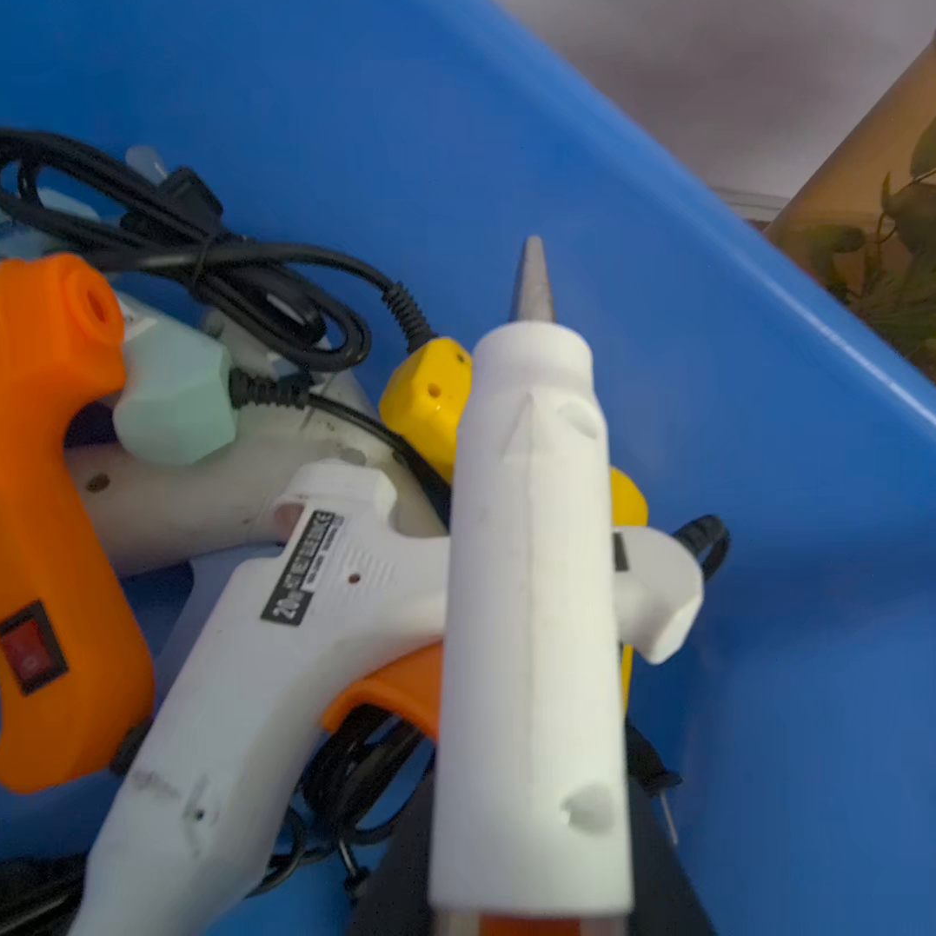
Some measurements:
Prompt: What's the sideways correction so the jaws line up with the white glue gun at x=317, y=615? A rough figure will do. Write numbers in words.
Response: Left four centimetres

Prompt: How far off are the gripper fingertips from the blue storage box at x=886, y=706? A rough figure will do. Write numbers in words.
Response: Fifteen centimetres

Prompt: Distance of the white glue gun at x=317, y=615 from the lens? A rough figure will do. Write numbers in words.
Response: Twelve centimetres

